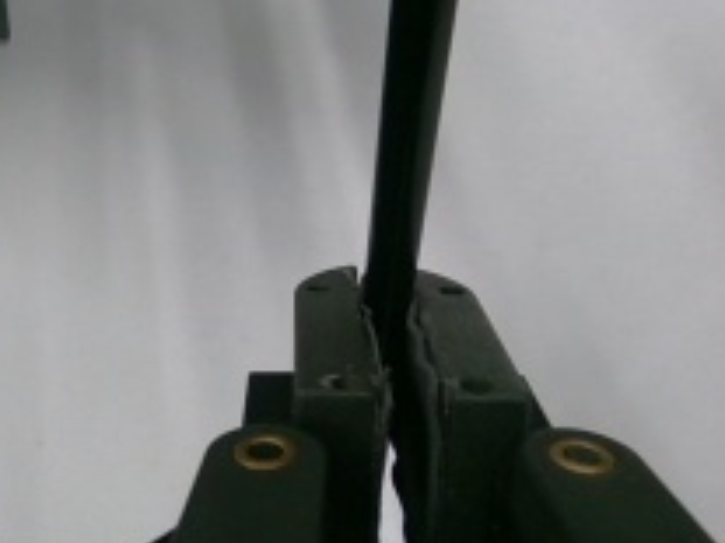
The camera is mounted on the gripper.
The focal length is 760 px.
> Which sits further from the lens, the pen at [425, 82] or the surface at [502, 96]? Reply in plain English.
The surface at [502, 96] is more distant.
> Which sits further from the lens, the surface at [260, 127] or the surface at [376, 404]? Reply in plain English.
The surface at [260, 127] is more distant.
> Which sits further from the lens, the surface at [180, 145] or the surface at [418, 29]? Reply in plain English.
The surface at [180, 145] is more distant.
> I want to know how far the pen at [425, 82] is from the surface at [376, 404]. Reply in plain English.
Estimated: 3.3 centimeters.
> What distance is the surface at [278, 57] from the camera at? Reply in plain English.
Approximately 23.7 centimeters.
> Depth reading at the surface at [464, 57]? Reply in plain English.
22.8 centimeters from the camera.
